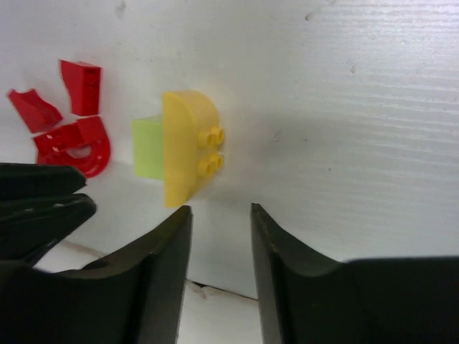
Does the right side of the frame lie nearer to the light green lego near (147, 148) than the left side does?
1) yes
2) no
2
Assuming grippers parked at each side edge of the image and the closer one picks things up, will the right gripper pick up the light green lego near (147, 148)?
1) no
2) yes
1
